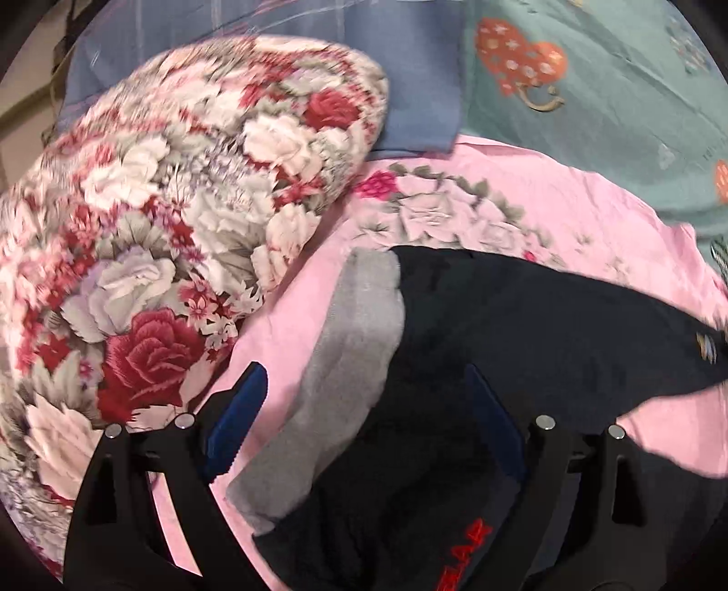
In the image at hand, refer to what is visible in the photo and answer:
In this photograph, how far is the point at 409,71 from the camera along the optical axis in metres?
0.312

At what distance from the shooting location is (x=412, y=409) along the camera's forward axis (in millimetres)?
158

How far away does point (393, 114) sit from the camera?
36.1cm

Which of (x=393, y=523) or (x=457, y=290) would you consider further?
(x=457, y=290)

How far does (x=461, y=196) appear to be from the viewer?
1.021ft

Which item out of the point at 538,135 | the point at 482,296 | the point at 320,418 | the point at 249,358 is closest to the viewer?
the point at 320,418

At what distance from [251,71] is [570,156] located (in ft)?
1.681

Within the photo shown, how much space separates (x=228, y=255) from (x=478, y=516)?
222mm

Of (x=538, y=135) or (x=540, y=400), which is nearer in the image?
(x=540, y=400)

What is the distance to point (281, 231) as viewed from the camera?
0.678 ft

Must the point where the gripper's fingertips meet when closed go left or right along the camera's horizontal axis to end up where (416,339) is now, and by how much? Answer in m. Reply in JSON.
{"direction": "right", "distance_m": 0.037}

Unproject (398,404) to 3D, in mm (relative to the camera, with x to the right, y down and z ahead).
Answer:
(21, 70, 160)

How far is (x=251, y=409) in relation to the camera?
94 millimetres

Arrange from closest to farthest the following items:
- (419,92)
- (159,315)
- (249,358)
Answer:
(159,315) → (249,358) → (419,92)

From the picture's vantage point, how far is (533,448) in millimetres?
60

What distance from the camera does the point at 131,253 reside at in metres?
0.119

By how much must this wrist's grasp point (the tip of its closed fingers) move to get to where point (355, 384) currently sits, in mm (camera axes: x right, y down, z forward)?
(-5, 24, 36)

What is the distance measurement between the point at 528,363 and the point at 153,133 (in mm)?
350

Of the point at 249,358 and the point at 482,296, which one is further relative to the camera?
the point at 482,296

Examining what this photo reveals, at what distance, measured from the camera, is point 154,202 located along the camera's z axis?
0.138m

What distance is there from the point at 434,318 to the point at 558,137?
42.9 centimetres

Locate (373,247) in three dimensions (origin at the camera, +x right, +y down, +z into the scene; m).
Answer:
(0.009, -0.040, 0.267)

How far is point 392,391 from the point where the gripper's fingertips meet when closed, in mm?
48

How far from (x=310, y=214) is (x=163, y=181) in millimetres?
129

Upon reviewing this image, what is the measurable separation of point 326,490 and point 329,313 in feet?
0.414

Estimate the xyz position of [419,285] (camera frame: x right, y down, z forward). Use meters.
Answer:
(0.044, -0.003, 0.219)

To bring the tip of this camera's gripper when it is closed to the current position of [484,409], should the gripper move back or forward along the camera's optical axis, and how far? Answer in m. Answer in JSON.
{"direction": "back", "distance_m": 0.039}
